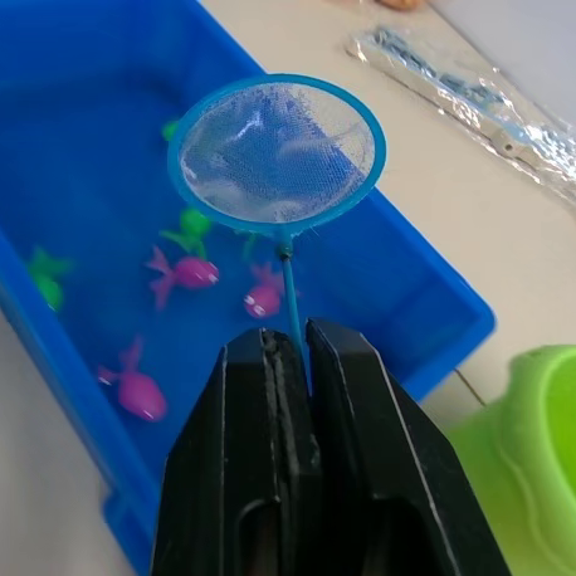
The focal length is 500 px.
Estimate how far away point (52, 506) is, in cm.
19.4
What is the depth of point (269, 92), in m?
0.18
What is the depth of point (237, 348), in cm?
7.6
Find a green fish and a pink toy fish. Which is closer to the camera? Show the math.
Green fish: pixel (188, 242), depth ≈ 27.3 cm
Pink toy fish: pixel (140, 395), depth ≈ 21.6 cm
Comparison: 21.6 < 27.3
Closer: pink toy fish
